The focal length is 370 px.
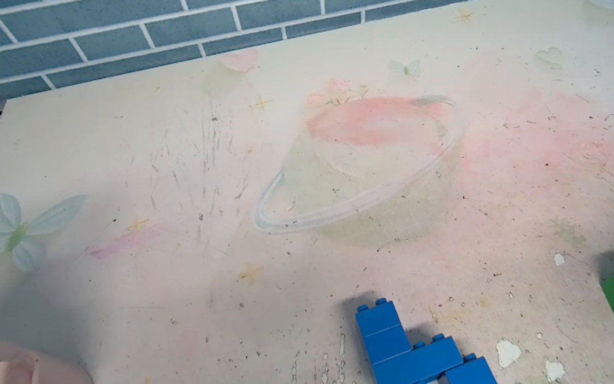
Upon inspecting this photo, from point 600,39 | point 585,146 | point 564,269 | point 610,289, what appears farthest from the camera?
point 600,39

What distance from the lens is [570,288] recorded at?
0.973 ft

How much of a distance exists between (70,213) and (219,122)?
0.179 m

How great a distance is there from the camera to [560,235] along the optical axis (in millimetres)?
322

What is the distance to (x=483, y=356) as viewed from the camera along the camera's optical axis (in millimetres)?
282

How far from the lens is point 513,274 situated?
31.1 cm

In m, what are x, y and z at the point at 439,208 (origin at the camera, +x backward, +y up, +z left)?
(-0.355, -0.017, -0.134)

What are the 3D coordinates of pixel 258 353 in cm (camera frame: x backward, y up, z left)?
(-31.1, -12.5, 3.8)

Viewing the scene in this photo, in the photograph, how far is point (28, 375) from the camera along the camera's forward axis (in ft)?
0.834

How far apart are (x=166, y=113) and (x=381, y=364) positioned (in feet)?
1.236

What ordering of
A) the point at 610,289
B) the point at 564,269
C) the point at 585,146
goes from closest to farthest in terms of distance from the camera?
the point at 610,289
the point at 564,269
the point at 585,146

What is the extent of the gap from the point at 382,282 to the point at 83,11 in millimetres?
480

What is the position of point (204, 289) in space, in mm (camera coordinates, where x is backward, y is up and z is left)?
(-348, -83, 91)

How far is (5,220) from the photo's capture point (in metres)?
0.427

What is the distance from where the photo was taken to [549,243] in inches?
12.59

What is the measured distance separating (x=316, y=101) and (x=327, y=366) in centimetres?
28.5

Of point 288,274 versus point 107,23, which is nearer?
point 288,274

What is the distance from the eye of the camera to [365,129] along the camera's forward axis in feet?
1.386

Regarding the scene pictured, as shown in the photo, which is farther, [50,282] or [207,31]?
[207,31]

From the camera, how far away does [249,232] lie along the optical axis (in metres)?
0.373

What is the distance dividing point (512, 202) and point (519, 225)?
0.024m

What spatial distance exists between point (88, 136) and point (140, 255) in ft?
0.614

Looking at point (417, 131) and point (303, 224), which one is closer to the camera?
point (303, 224)
